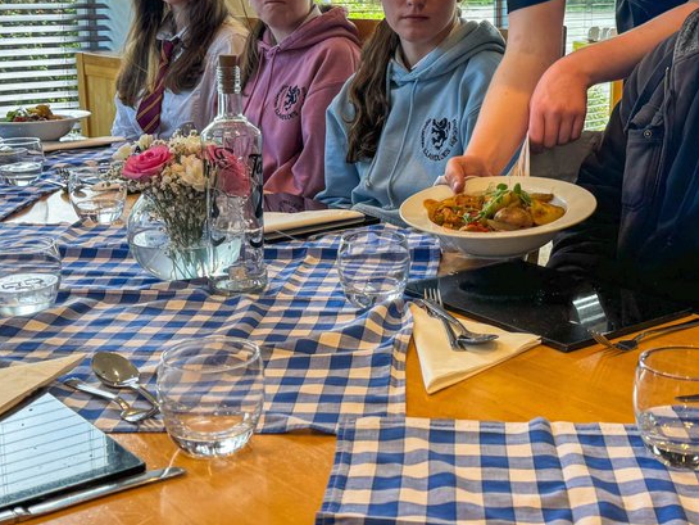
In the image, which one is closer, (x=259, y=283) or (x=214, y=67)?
(x=259, y=283)

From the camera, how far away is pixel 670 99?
5.95 ft

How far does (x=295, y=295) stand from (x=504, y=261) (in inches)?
13.1

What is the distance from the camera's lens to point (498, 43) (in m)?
2.51

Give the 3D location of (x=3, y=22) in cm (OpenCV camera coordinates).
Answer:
(-151, -105, 466)

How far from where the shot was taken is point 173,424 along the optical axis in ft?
3.39

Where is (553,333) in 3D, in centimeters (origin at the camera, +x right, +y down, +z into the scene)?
(25, 9, 128)

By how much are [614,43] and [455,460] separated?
1.23 m

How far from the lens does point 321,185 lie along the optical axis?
2.96 m

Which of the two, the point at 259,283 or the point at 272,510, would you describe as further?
the point at 259,283

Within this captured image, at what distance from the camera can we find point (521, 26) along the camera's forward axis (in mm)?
2246

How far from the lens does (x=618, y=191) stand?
1974 millimetres

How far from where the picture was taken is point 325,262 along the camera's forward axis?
171cm

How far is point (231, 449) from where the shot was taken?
1.03 m

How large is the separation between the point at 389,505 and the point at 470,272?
0.68 metres

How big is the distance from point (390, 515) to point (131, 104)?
9.47 ft

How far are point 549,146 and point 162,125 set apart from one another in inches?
72.3

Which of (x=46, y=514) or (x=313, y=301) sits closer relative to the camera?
(x=46, y=514)

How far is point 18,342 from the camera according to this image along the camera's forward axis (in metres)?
1.39

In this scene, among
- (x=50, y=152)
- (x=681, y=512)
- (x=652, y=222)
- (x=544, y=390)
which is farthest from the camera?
(x=50, y=152)

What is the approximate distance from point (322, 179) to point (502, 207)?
1.39 m

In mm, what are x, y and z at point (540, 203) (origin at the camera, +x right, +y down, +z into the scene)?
(309, -95, 1663)

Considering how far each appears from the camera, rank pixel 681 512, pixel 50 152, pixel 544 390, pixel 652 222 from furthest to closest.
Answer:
pixel 50 152 > pixel 652 222 > pixel 544 390 > pixel 681 512
